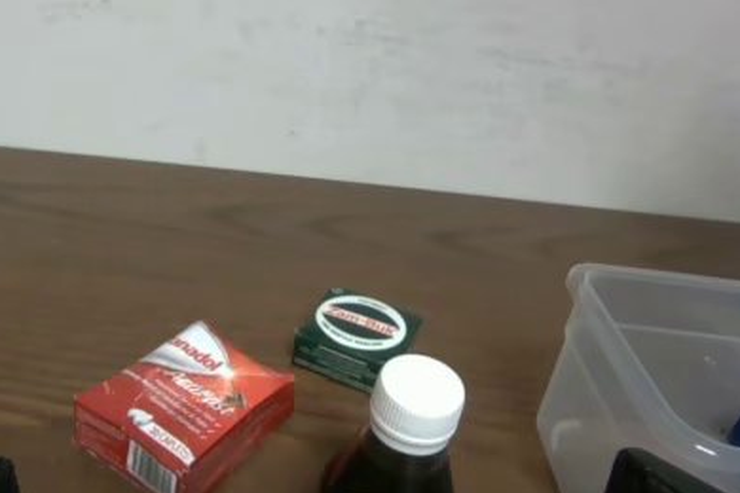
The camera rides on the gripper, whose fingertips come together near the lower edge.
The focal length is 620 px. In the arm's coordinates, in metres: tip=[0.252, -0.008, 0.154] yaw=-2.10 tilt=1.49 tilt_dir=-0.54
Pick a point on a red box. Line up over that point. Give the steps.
Red box: pixel (185, 412)
Spot straight below the gripper: below the image
Error right in the image ≈ -0.035 m
Error up in the image ≈ 0.145 m
Image right, in the arm's axes = (cos(yaw), sin(yaw)) = (cos(-2.10), sin(-2.10)) = (-0.505, -0.863)
Image up, in the arm's axes = (-sin(yaw), cos(yaw)) = (0.863, -0.505)
Move = error right × image right + error up × image up = -0.035 × (-0.505, -0.863) + 0.145 × (0.863, -0.505) = (0.143, -0.043) m
Target = tip + move = (0.252, -0.008) + (0.143, -0.043) = (0.395, -0.051) m
Length of the move = √(0.143² + (-0.043)²) = 0.149 m
Lined up already (within 0.02 m)? 0.149 ≥ 0.02, so no
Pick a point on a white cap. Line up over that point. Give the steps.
White cap: pixel (418, 402)
Spot straight below the gripper: below the image
Error right in the image ≈ 0.047 m
Error up in the image ≈ 0.086 m
Image right, in the arm's axes = (cos(yaw), sin(yaw)) = (cos(-2.10), sin(-2.10)) = (-0.505, -0.863)
Image up, in the arm's axes = (-sin(yaw), cos(yaw)) = (0.863, -0.505)
Move = error right × image right + error up × image up = 0.047 × (-0.505, -0.863) + 0.086 × (0.863, -0.505) = (0.050, -0.084) m
Target = tip + move = (0.252, -0.008) + (0.050, -0.084) = (0.302, -0.092) m
Length of the move = √(0.050² + (-0.084)²) = 0.098 m
Lined up already (within 0.02 m)? 0.098 ≥ 0.02, so no
